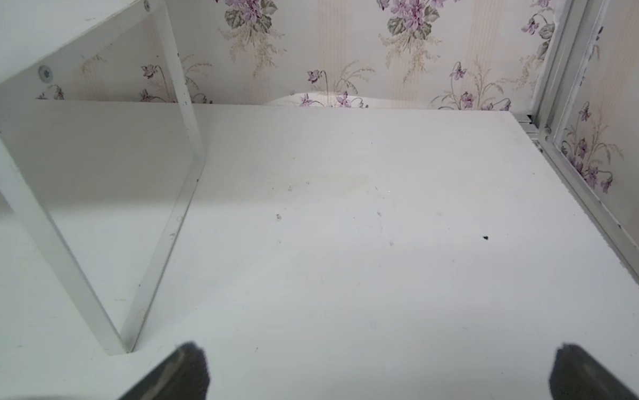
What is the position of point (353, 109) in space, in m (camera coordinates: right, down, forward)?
(0.049, -0.119, 0.492)

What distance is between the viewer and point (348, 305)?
0.268 meters

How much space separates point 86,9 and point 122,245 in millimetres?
168

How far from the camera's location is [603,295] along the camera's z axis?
0.255 metres

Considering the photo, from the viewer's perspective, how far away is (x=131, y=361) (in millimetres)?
252

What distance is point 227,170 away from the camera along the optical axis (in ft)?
1.306

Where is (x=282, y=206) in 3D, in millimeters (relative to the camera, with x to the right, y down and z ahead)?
(-32, 4, 348)

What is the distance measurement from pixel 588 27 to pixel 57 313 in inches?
24.35

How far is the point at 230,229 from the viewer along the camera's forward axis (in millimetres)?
329

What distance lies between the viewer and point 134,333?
0.265 metres

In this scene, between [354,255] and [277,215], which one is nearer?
[354,255]

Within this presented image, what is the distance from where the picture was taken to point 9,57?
0.598ft

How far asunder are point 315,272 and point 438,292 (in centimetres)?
9.5

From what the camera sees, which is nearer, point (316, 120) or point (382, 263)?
point (382, 263)

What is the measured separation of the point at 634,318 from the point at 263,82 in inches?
19.47

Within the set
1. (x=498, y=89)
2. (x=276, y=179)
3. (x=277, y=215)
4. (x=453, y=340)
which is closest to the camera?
(x=453, y=340)

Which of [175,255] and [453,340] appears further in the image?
[175,255]

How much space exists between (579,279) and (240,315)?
262mm

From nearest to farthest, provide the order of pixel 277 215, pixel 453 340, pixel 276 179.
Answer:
pixel 453 340, pixel 277 215, pixel 276 179

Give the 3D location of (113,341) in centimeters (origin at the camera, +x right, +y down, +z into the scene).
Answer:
(-12.0, 7.7, 24.5)

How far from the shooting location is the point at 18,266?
0.316m

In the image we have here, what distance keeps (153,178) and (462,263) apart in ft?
1.019

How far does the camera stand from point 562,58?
450 mm
